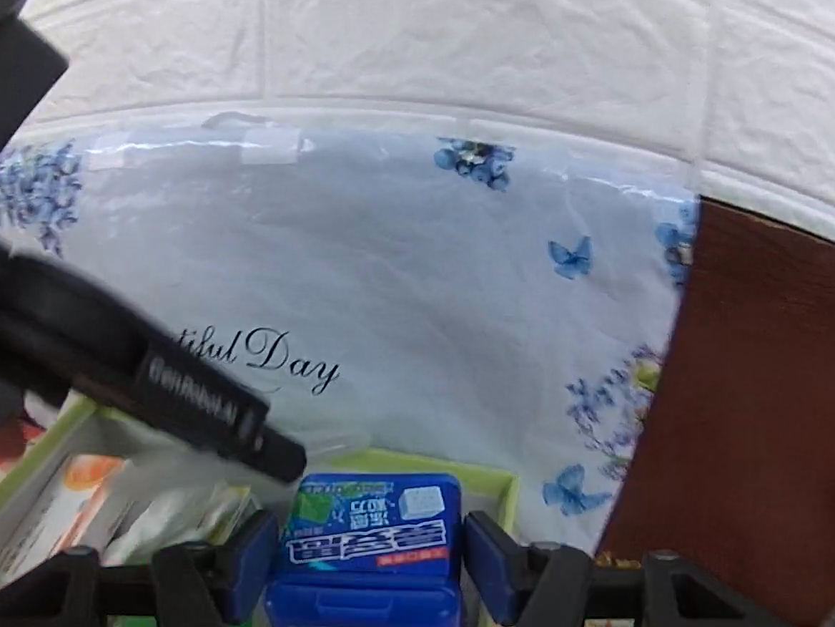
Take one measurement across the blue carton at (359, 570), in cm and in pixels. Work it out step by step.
True size: about 4.2 cm
Opposite edges: (274, 570), (458, 570)
Apparent size = 458 - 274 = 184 px
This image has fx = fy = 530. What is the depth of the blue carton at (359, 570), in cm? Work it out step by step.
Distance from the camera = focal length * true size / apparent size = 530 * 4.2 / 184 = 12.1 cm
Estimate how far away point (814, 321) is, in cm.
17.1
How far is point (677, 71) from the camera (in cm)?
16.1
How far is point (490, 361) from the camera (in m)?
0.242
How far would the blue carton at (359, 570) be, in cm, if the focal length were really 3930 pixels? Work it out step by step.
Distance from the camera = focal length * true size / apparent size = 3930 * 4.2 / 184 = 89.7 cm
